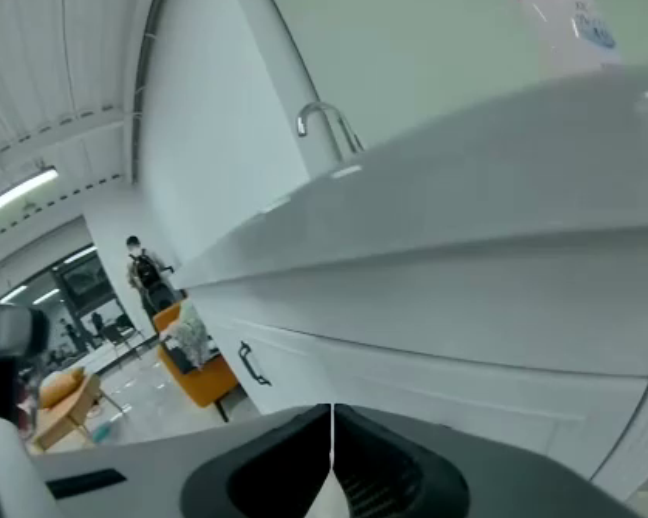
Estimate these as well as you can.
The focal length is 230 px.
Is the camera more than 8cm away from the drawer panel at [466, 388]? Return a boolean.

True

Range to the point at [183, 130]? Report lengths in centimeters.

Roughly 138.2cm from the viewpoint.

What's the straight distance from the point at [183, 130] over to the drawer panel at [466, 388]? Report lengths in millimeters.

Close to 1896mm.

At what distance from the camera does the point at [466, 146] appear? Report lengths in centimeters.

Its depth is about 6.5cm.

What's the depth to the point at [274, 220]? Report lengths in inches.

It's about 6.0in away.

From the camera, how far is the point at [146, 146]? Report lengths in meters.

The camera is 2.194m from the point at [146, 146].

